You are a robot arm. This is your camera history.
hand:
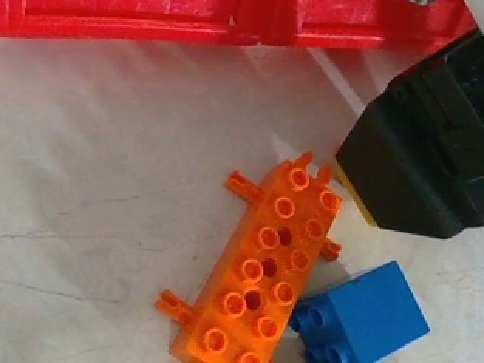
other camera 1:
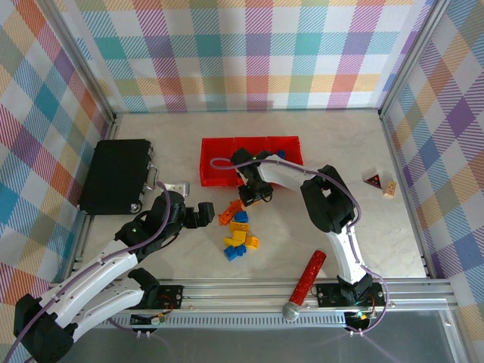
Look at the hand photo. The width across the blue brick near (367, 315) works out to 3.2 centimeters.
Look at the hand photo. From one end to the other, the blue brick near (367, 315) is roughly 4.9 centimeters.
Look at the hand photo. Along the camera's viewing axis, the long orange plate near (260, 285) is 24.1 centimeters out.
